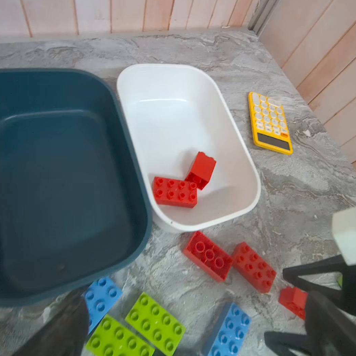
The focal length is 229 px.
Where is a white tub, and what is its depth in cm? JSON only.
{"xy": [170, 113], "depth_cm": 40.2}
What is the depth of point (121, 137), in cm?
29.6
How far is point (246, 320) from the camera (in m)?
0.29
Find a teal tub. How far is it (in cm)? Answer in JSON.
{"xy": [45, 177], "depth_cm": 29.1}
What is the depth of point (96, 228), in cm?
28.6
